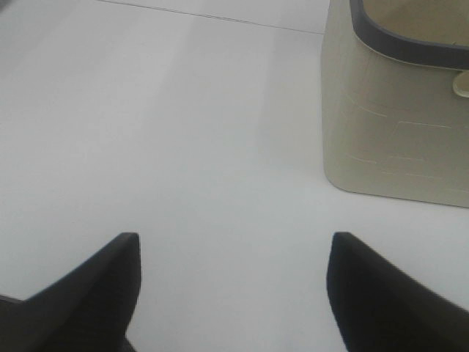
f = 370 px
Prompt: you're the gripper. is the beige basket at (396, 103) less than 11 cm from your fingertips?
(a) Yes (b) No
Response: (b)

